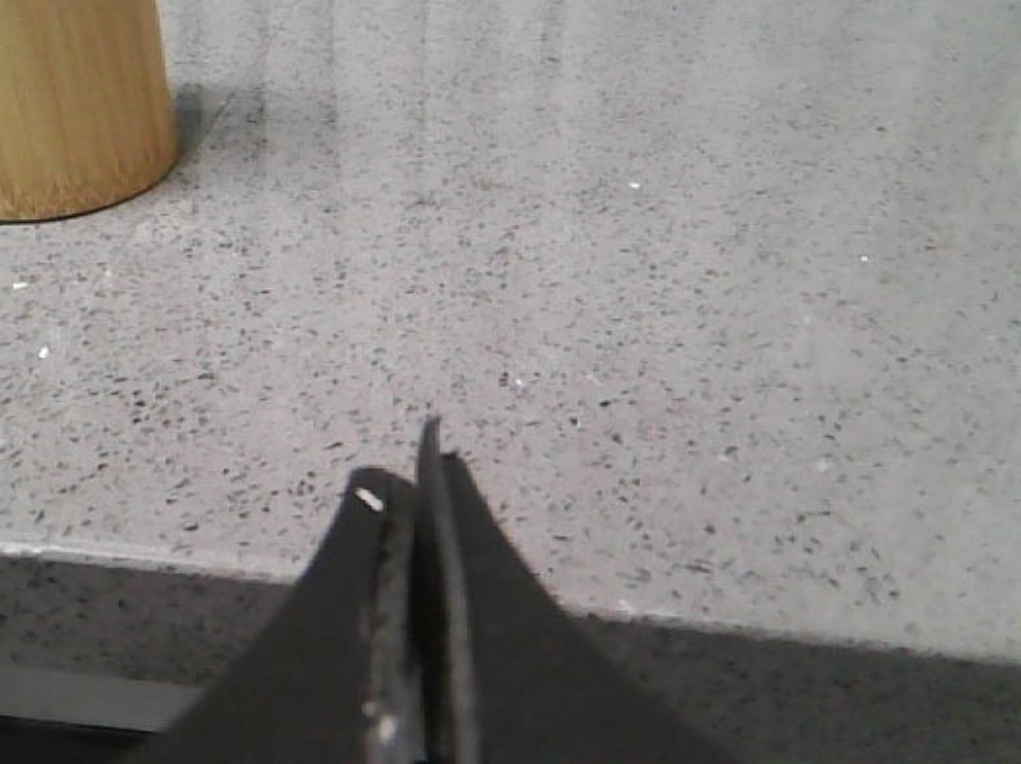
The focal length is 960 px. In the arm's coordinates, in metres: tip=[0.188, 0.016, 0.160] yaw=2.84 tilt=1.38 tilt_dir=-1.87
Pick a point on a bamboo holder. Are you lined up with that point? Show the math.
Bamboo holder: at (0, 16)
Spot straight below the gripper: below the image
Offset right in the image ≈ -0.106 m
Offset up in the image ≈ 0.171 m
Image right, in the arm's axes = (cos(yaw), sin(yaw)) = (cos(2.84), sin(2.84)) = (-0.955, 0.297)
Image up, in the arm's axes = (-sin(yaw), cos(yaw)) = (-0.297, -0.955)
Move = offset right * image right + offset up * image up = -0.106 * (-0.955, 0.297) + 0.171 * (-0.297, -0.955) = (0.050, -0.195) m
Target = tip + move = (0.188, 0.016) + (0.050, -0.195) = (0.238, -0.179) m
Length of the move = sqrt(0.050^2 + (-0.195)^2) = 0.201 m
Lined up (within 0.02 m)? 0.201 >= 0.02, so no
